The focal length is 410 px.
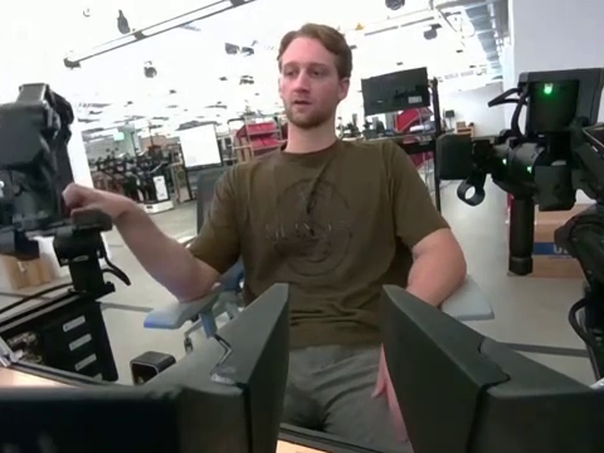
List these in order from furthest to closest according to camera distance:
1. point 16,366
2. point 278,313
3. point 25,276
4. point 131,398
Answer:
point 25,276
point 16,366
point 278,313
point 131,398

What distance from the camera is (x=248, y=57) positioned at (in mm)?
4204

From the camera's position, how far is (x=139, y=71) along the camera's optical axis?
4162mm

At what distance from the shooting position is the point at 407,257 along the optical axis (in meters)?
0.720

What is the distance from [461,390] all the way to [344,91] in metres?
0.715

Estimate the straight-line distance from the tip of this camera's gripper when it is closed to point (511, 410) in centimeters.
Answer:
6.1

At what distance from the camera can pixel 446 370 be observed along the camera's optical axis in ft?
0.225

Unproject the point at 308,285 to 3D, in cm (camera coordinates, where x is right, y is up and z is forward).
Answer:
(1.1, -10.1, 70.3)

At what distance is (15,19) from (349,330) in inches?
164.31

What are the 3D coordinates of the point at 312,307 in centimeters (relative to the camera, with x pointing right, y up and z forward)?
(1.8, -14.0, 70.1)

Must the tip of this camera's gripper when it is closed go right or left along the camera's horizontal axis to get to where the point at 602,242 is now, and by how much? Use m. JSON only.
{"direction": "right", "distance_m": 0.341}

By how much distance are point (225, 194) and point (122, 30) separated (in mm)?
4035

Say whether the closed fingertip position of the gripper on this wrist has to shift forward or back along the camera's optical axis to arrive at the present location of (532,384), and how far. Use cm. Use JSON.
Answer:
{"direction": "back", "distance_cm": 5.2}

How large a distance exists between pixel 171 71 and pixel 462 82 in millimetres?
2982

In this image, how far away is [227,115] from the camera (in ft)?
14.278

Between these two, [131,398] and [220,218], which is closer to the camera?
[131,398]

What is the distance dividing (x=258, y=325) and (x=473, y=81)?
469.8 centimetres

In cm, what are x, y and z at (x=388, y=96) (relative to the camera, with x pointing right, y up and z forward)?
(61.3, 92.9, 291.9)

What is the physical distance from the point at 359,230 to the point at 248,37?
157.97 inches

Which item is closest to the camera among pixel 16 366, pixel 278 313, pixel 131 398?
pixel 131 398

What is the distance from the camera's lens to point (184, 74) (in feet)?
13.820

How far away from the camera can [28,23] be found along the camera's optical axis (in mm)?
3490

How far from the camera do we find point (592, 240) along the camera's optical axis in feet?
1.592

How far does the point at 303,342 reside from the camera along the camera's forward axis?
69.5 cm

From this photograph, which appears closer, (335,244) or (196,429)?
(196,429)

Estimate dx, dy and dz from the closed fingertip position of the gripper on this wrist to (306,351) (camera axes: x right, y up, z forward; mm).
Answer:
(-2, -192, 581)

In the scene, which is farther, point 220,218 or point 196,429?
point 220,218
